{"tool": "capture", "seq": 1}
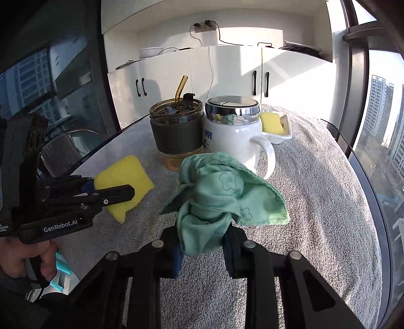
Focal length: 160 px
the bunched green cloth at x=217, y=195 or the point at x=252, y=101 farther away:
the point at x=252, y=101
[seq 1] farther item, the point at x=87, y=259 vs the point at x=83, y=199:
the point at x=87, y=259
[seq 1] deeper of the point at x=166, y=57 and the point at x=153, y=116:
the point at x=166, y=57
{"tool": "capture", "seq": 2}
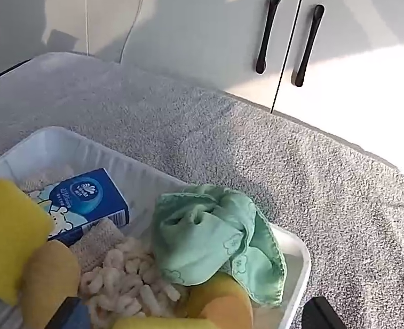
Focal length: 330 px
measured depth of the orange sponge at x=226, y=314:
17cm
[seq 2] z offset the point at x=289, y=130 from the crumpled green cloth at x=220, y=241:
23cm
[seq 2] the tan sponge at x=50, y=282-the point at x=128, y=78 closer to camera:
the tan sponge at x=50, y=282
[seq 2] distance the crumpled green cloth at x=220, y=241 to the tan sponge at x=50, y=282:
10cm
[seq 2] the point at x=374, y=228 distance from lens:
29cm
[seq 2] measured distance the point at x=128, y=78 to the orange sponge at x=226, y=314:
38cm
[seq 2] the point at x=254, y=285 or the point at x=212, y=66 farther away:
the point at x=212, y=66
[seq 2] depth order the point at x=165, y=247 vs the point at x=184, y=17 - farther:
the point at x=184, y=17
